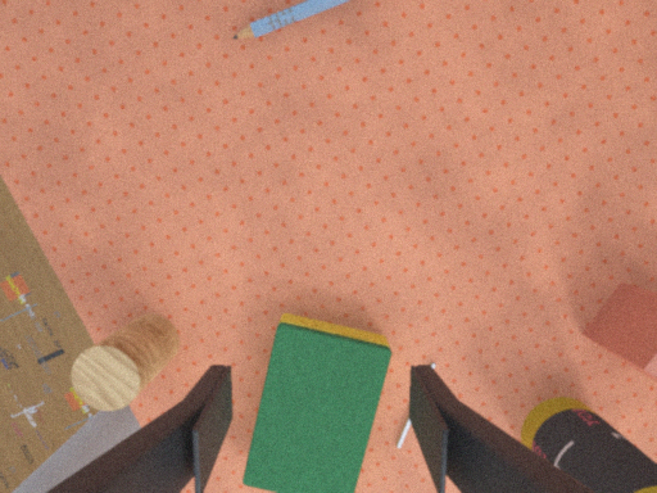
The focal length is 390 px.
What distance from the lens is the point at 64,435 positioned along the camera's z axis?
124.6cm

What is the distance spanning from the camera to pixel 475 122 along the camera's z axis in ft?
0.804

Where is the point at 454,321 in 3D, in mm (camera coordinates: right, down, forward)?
(85, 50, 263)

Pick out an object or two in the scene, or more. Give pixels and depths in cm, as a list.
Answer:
- cylinder [125,362]: 21.0 cm
- sponge [316,407]: 24.5 cm
- pencil [286,17]: 23.0 cm

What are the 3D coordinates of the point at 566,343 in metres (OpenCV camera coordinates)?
(0.161, 0.065, 0.264)

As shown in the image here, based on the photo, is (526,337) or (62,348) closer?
(526,337)

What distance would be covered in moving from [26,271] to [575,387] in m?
1.409

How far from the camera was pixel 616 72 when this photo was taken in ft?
0.788

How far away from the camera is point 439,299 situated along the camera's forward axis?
261mm

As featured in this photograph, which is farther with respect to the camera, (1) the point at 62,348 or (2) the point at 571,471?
(1) the point at 62,348

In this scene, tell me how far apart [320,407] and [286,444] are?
0.033 meters

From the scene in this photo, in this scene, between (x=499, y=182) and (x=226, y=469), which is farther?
(x=226, y=469)

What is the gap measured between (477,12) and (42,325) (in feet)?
4.643

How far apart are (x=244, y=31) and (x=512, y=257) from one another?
21.9 centimetres

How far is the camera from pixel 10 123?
248 millimetres

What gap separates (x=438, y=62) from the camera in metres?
0.240

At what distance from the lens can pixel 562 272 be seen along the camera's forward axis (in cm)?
25.7

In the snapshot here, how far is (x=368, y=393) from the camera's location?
24.3 cm
